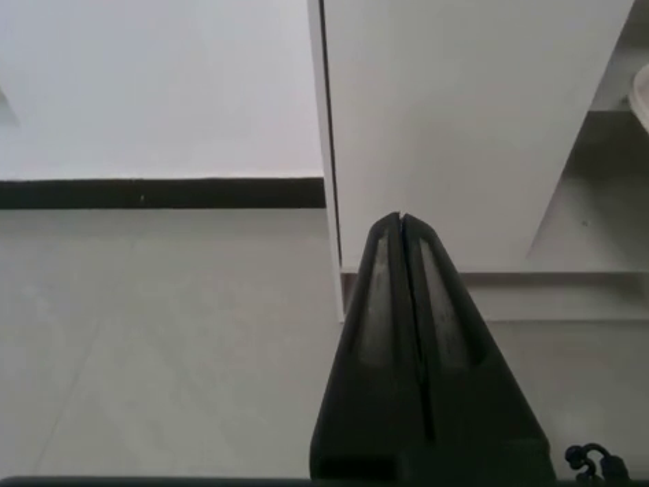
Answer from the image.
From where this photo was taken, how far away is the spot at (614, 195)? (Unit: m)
Roughly 0.689 m from the viewpoint.
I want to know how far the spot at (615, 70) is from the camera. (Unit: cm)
The depth is 52.7 cm.
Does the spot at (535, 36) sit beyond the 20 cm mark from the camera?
yep
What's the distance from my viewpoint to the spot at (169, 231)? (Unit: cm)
90.1 cm.
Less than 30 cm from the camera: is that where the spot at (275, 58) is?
nope
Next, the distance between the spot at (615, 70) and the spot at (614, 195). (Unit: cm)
24.0 cm
